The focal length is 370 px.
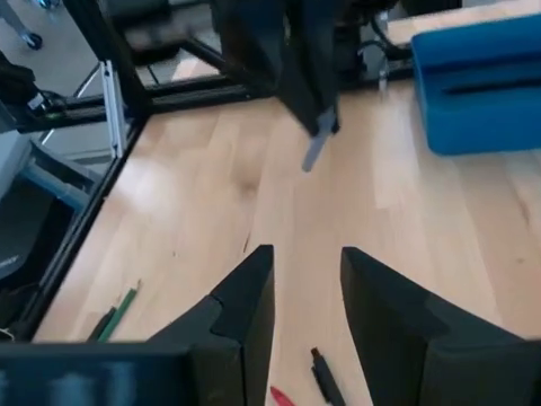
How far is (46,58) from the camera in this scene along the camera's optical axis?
3042 mm

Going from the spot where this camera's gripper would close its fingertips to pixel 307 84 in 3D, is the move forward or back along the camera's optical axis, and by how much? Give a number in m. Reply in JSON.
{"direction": "forward", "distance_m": 0.094}

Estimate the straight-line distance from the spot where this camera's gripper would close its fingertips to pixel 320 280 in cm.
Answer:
26.4

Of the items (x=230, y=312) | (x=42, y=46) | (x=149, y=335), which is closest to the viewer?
(x=230, y=312)

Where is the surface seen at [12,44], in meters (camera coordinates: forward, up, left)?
(3.346, 1.442, 2.343)

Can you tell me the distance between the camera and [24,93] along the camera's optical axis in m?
0.671

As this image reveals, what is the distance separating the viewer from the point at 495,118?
0.375m

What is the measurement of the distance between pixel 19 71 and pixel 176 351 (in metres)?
0.793

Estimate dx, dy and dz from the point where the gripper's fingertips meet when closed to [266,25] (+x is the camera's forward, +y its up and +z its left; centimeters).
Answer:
(8.3, 11.1, 1.5)

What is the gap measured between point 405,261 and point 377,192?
0.094m

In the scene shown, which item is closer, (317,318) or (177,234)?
(317,318)

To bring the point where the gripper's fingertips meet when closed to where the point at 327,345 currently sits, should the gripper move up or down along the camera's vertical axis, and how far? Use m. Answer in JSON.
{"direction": "down", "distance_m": 0.108}

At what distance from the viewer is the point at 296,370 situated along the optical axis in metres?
0.314

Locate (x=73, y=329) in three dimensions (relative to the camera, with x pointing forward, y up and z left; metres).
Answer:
(0.401, -0.138, 0.213)

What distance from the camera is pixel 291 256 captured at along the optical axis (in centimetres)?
39.0

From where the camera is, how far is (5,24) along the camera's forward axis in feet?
10.775

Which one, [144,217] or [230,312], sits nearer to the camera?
[230,312]

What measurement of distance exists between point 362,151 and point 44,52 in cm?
358.0

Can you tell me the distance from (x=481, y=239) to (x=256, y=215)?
0.789ft

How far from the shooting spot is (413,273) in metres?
0.344

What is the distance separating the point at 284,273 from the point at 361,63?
0.349m

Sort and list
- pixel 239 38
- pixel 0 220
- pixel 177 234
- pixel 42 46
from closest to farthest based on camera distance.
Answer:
pixel 239 38, pixel 177 234, pixel 0 220, pixel 42 46

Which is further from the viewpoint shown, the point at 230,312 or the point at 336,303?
the point at 336,303

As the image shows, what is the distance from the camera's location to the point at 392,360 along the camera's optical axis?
74 mm

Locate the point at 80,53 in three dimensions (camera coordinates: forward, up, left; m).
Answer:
(2.922, 1.190, 1.510)

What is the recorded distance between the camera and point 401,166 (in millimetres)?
433

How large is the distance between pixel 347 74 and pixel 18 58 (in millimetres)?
3672
